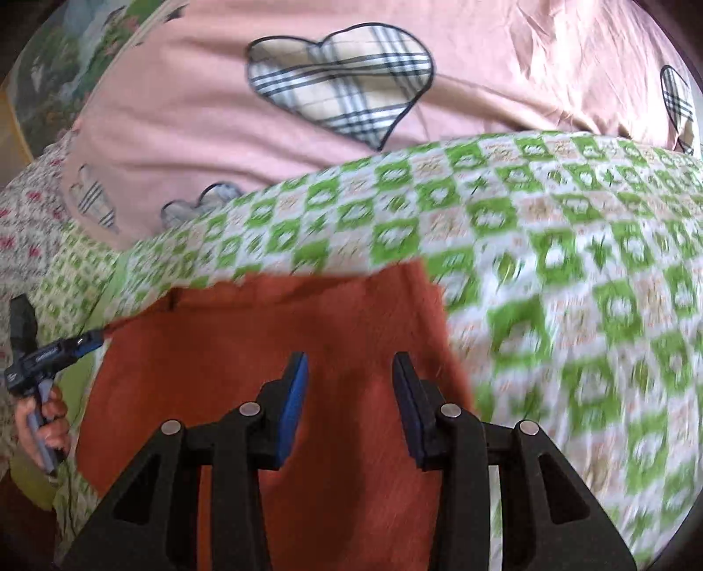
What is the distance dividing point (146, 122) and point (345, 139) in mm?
286

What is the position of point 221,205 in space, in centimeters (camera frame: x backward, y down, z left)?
(-34.8, -12.4, 18.5)

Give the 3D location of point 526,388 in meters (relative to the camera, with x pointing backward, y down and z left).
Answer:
(-0.117, 0.054, -0.098)

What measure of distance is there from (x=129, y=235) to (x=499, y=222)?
0.662 m

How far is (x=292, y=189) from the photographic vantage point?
0.304 m

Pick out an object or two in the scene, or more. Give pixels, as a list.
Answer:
- floral fabric [27,207]

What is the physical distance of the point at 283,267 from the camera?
249mm

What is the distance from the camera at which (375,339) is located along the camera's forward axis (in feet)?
0.513

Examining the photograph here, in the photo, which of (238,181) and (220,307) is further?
(238,181)

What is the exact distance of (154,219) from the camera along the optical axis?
0.386m

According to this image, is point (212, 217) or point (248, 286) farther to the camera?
point (212, 217)

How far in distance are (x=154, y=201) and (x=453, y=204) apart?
0.452 metres

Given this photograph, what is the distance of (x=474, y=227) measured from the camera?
0.179m

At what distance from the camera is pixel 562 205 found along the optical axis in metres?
0.157

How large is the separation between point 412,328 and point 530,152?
22.6 centimetres

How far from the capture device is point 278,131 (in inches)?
10.92

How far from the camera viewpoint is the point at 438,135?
258 mm
